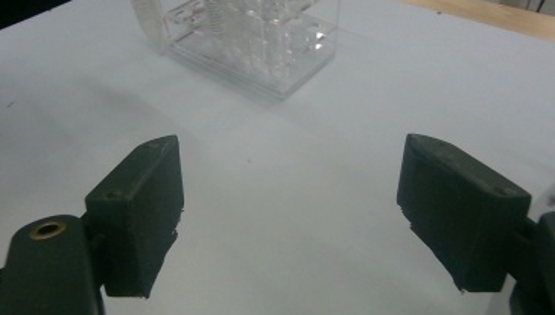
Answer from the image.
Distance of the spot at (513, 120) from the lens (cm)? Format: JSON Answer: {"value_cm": 26}
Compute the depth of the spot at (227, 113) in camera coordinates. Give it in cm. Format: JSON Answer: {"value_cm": 28}
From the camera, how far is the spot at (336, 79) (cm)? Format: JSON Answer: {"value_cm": 30}
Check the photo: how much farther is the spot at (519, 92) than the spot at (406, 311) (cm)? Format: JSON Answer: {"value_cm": 11}
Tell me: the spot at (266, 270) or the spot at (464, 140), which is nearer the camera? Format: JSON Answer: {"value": "spot at (266, 270)"}
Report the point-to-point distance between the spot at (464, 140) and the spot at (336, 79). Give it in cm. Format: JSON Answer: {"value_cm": 11}
